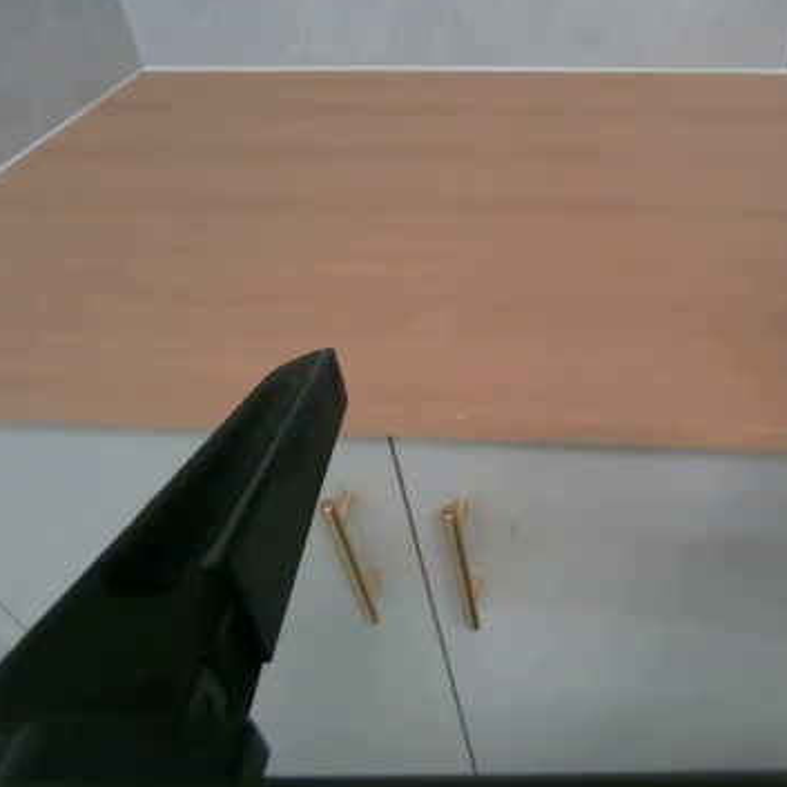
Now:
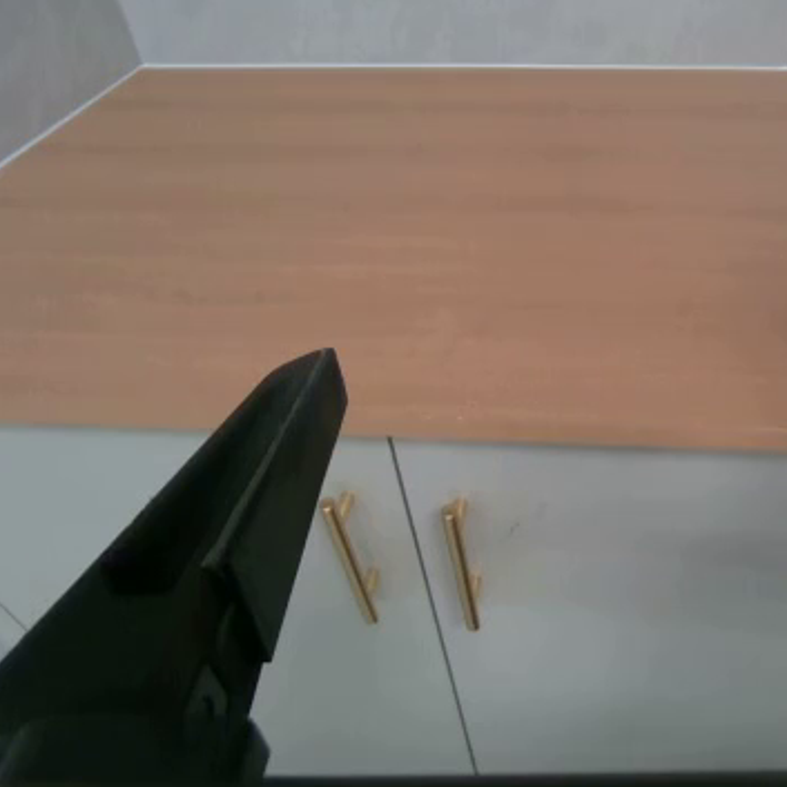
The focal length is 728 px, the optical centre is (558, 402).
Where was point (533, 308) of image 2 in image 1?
[533, 309]
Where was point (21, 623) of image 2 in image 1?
[21, 623]
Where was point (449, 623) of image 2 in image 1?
[449, 623]
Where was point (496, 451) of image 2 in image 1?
[496, 451]
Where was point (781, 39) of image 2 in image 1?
[780, 41]
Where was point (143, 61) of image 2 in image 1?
[145, 63]
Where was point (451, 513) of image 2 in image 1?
[451, 513]
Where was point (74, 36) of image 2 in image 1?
[76, 39]
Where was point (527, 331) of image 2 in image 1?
[527, 331]
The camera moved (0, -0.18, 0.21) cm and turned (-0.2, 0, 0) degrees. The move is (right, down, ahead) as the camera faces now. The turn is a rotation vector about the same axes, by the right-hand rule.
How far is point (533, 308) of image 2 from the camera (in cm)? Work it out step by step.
Match in image 1: (533, 309)
Lens distortion: small
With the camera's turn undone = (533, 309) rotated by (0.2, 0, 0) degrees = (533, 306)
Shift in y = 306 - 308 = -2 px, too small to triangulate
Depth: about 49.8 cm
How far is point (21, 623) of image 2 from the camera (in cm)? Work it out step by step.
Match in image 1: (21, 623)
Lens distortion: too large to triangulate
Depth: about 68.5 cm
